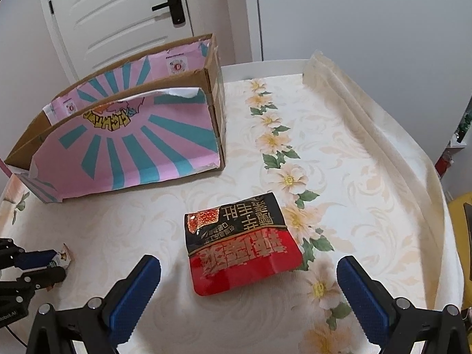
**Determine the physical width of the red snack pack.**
7.4 centimeters

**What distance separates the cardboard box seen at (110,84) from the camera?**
24.4 centimeters

